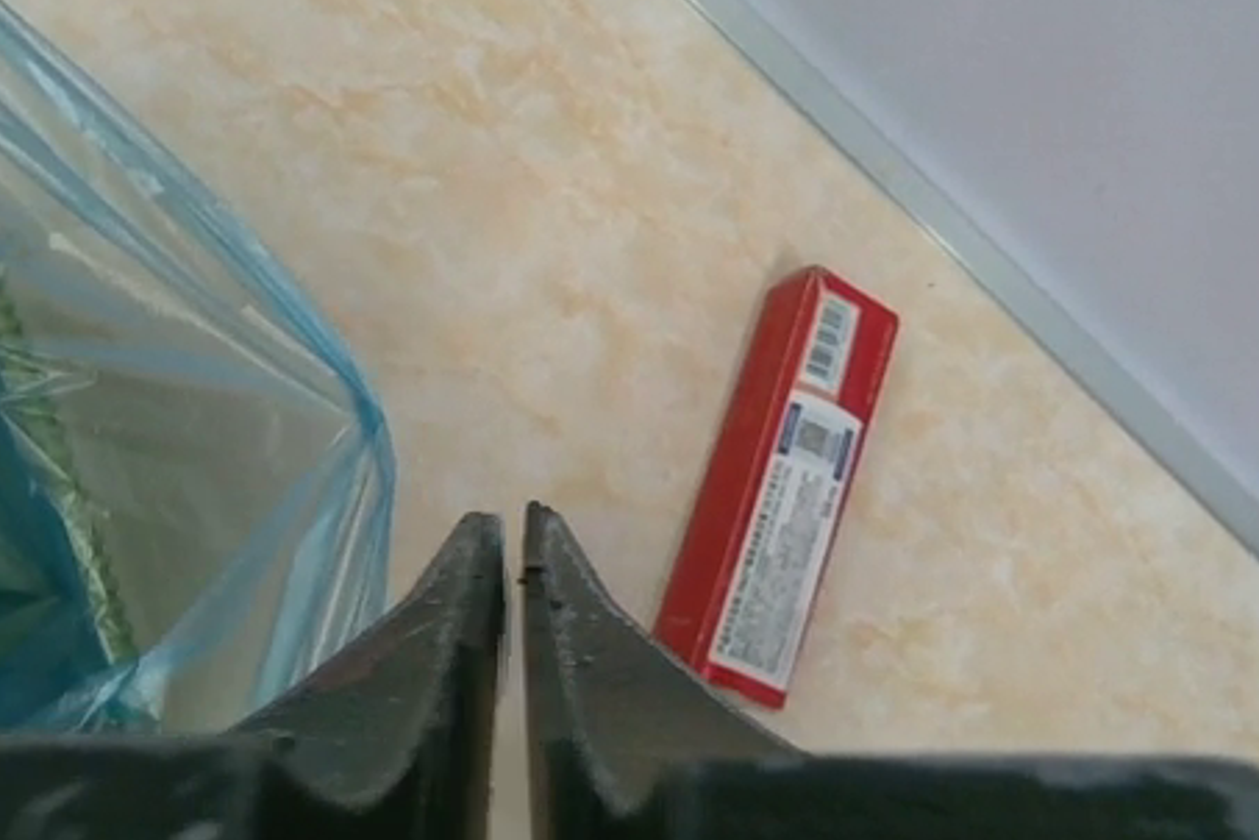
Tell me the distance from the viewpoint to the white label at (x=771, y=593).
About 436 millimetres.
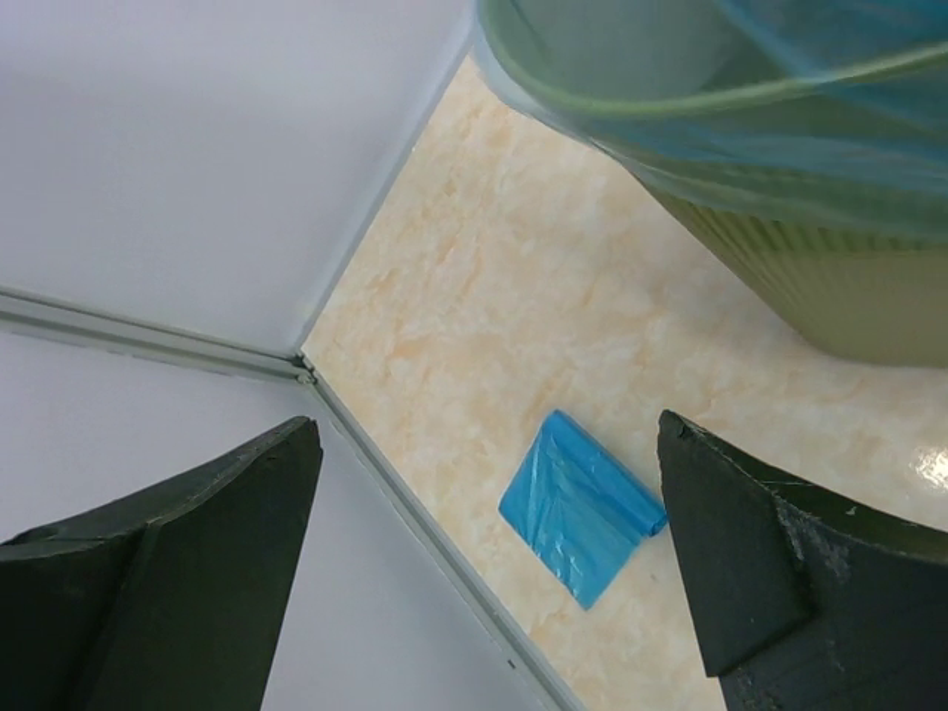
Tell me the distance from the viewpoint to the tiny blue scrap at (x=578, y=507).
About 440 millimetres.
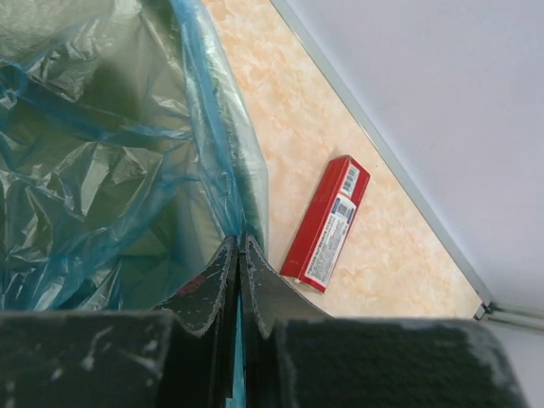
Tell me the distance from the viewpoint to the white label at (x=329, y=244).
About 474 millimetres.
